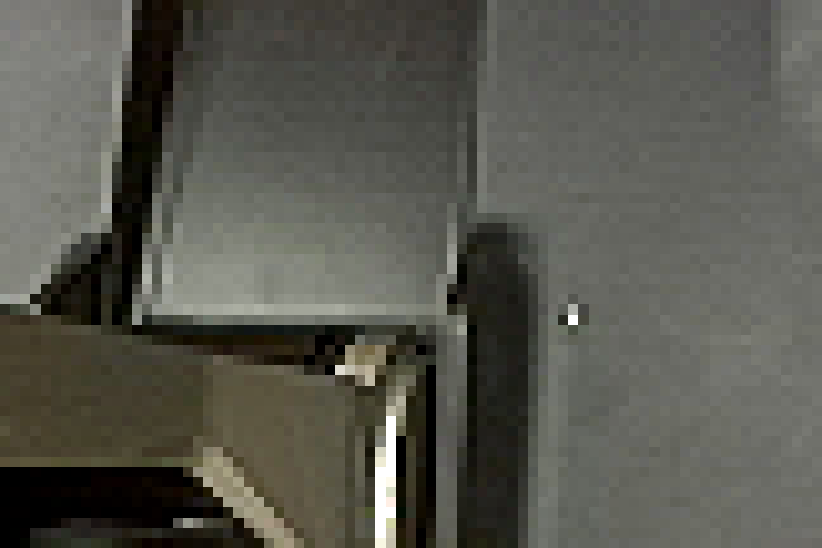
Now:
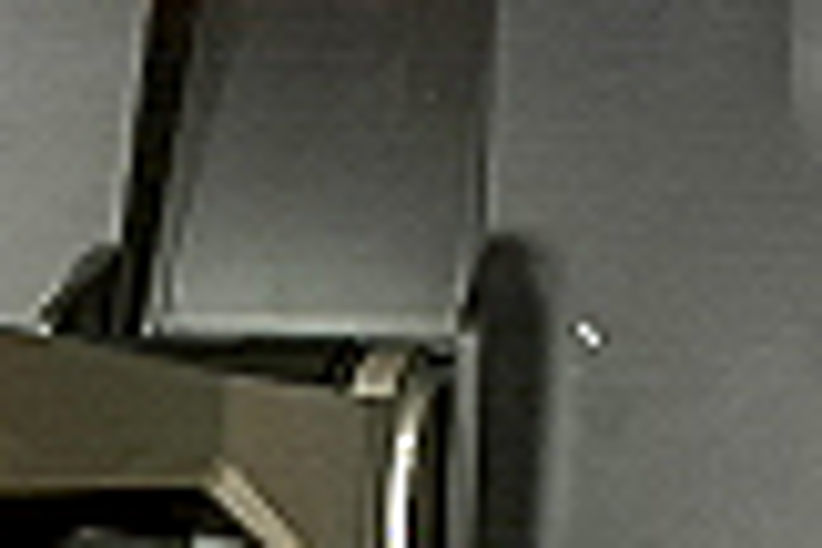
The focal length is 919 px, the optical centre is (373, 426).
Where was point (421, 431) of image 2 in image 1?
[409, 414]
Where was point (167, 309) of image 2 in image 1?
[157, 297]
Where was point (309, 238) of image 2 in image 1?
[298, 227]
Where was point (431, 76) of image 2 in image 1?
[419, 64]
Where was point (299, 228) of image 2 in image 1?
[288, 217]
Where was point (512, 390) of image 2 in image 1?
[499, 377]
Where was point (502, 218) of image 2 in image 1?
[490, 206]
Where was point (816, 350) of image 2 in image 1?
[801, 335]
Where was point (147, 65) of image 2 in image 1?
[136, 52]
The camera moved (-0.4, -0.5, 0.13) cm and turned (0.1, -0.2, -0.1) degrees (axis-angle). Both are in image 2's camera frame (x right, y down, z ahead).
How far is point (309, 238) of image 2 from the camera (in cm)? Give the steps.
Same point in image 1: (298, 227)
Lens distortion: small
Without the rotation = (298, 227) rotated by (-0.1, 0.2, 0.1) degrees = (302, 229)
Shift in y = 229 − 238 = -9 px, too small to triangulate
Depth by eye ≈ 45.9 cm
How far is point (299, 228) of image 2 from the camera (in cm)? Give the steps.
Same point in image 1: (288, 217)
Lens distortion: small
Without the rotation = (288, 217) rotated by (-0.1, 0.2, 0.1) degrees = (292, 219)
Shift in y = 219 − 228 = -9 px, too small to triangulate
Depth by eye ≈ 46.3 cm
